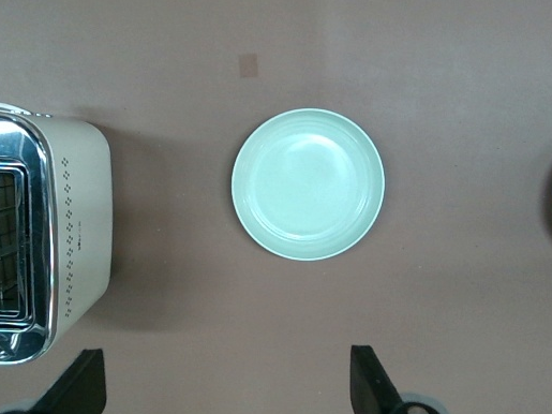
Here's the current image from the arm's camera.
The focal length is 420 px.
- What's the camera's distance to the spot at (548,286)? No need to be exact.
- 24 inches.
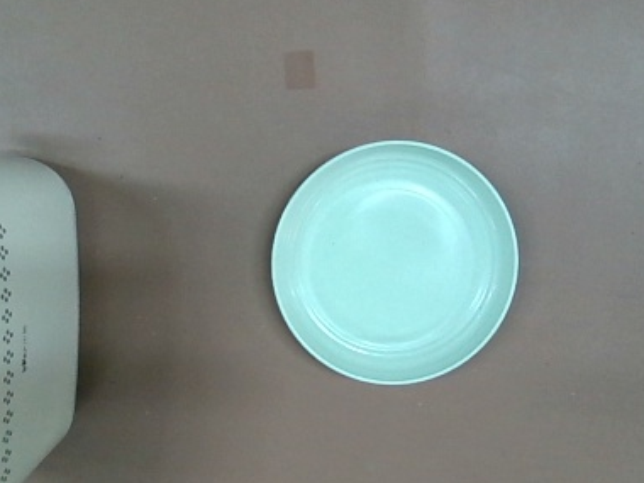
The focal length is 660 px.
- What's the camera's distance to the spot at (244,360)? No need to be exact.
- 22 inches.
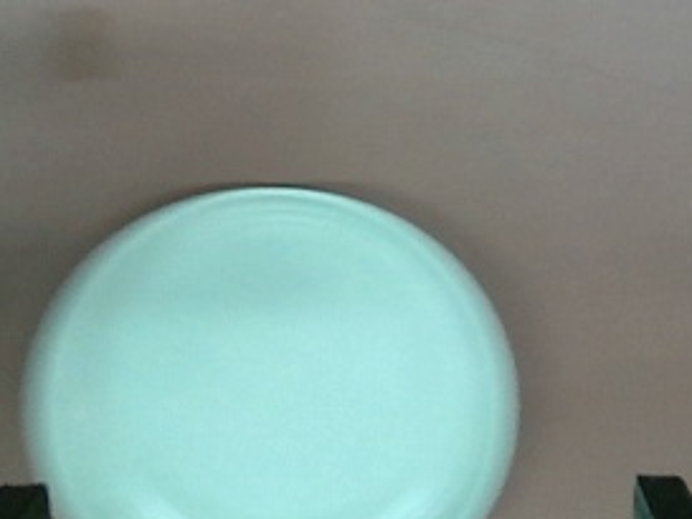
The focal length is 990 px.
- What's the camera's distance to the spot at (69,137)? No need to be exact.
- 17 inches.
